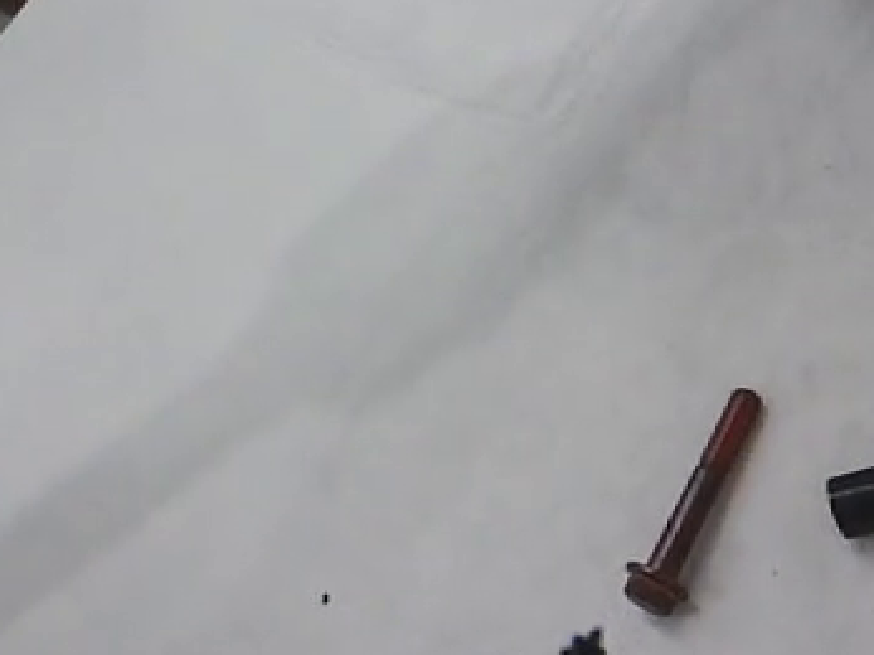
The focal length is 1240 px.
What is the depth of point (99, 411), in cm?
55.1
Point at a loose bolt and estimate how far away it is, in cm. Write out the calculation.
Pixel: (693, 500)
Edges: (645, 611), (736, 389)
Size in pixels = sqrt((736 - 645)^2 + (611 - 389)^2) = 240 px
Actual size ≈ 7.5 cm
Distance = focal length * actual size / size in pixels = 1240 * 7.5 / 240 = 38.8 cm
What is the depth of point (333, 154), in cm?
54.5
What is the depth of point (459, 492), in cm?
43.3
